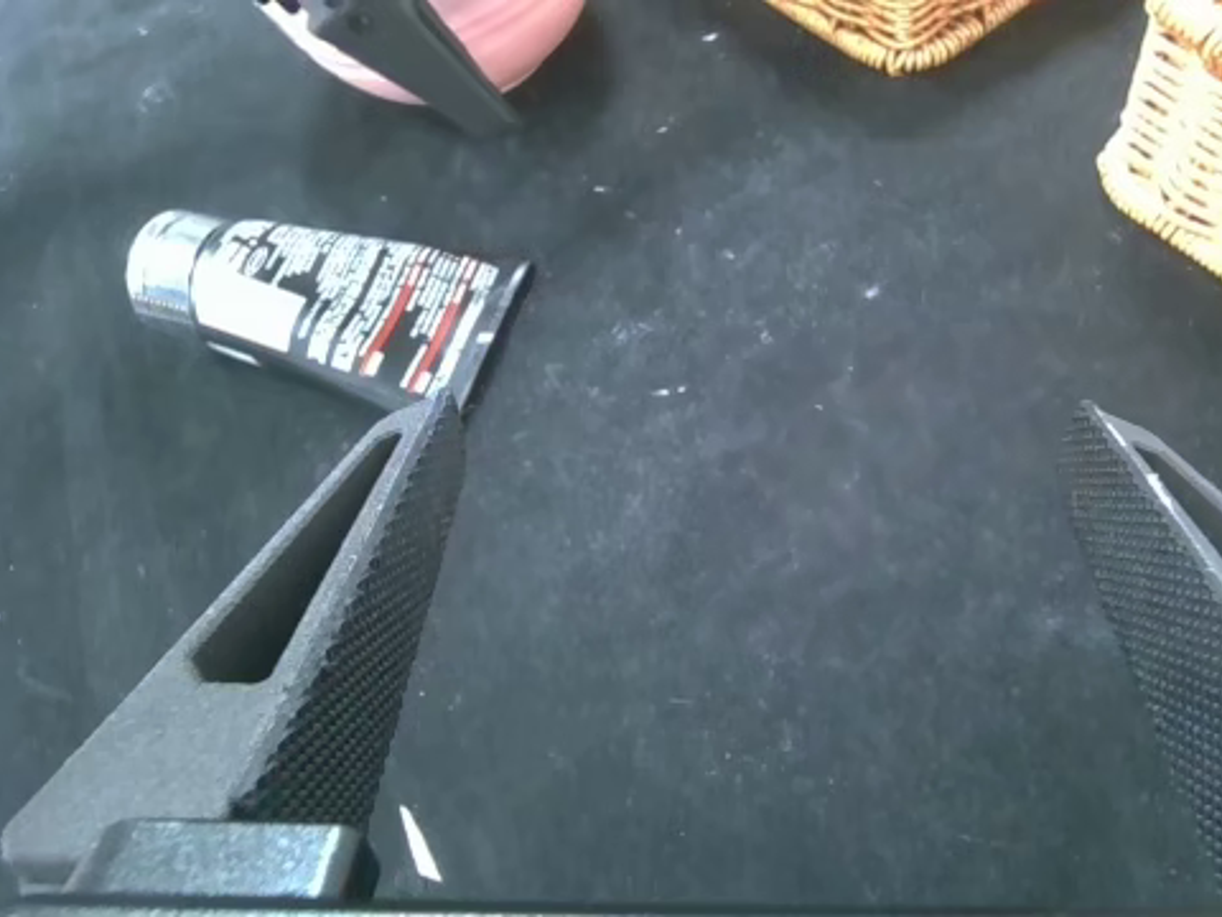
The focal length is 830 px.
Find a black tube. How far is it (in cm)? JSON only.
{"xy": [324, 294], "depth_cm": 28.5}
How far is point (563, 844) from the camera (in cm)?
21.0
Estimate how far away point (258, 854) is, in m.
0.07
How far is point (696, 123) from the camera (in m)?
0.33
